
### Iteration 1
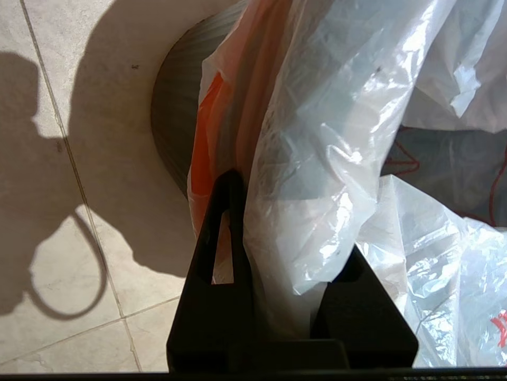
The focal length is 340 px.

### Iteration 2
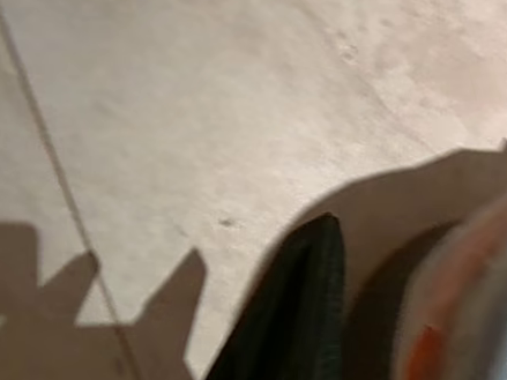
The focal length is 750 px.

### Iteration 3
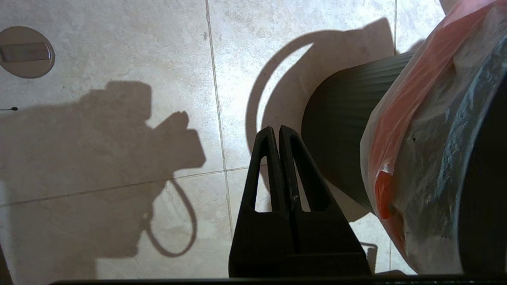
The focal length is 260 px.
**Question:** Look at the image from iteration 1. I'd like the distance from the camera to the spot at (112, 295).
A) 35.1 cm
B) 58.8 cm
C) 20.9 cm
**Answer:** A

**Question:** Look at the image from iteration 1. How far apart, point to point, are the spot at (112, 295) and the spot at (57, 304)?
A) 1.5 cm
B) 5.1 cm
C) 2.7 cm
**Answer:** B

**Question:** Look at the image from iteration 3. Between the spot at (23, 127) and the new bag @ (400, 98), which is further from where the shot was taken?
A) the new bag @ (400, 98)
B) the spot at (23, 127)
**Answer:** B

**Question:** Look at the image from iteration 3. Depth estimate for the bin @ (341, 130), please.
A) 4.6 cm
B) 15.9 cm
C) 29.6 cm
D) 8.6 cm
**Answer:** C

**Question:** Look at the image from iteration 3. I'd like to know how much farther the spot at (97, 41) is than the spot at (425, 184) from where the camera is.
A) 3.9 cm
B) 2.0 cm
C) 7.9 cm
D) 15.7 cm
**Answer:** D

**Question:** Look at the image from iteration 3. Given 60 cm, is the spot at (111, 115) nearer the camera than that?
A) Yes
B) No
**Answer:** A

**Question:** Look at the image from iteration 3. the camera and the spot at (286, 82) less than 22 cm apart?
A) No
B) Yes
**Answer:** A

